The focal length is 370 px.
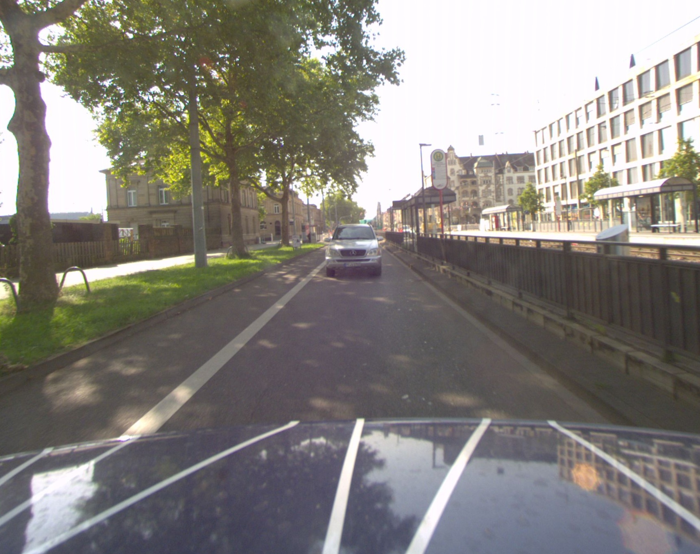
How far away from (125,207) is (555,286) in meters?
47.6

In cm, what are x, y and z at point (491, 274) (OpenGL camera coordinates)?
(270, 5, -701)

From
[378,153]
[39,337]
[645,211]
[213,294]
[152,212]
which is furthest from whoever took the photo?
[152,212]

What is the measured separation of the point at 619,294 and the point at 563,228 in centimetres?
3254

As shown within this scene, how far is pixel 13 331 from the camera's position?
6.56 metres

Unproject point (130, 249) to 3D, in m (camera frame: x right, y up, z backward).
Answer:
(-14.74, 1.95, -25.54)

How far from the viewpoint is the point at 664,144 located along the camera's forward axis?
40.8m

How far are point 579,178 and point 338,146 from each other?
40617 mm

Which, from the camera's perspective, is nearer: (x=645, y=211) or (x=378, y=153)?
(x=645, y=211)

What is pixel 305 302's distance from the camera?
8.92 m

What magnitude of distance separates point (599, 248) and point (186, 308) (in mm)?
7550

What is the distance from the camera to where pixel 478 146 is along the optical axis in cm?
1590

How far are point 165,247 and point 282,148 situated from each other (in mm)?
12264

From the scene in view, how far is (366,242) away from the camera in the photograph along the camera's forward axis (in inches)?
496

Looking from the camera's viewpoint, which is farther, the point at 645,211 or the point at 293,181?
the point at 293,181

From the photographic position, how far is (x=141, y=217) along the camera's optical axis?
4240 centimetres

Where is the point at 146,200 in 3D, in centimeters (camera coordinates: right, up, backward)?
(-2289, 871, -4212)

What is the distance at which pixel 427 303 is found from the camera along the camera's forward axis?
8297 mm

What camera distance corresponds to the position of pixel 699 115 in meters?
35.5

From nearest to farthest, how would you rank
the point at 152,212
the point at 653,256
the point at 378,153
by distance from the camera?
the point at 653,256 → the point at 378,153 → the point at 152,212

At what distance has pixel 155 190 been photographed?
42046 millimetres

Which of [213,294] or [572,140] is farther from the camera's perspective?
[572,140]

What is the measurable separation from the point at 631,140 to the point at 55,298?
196 ft
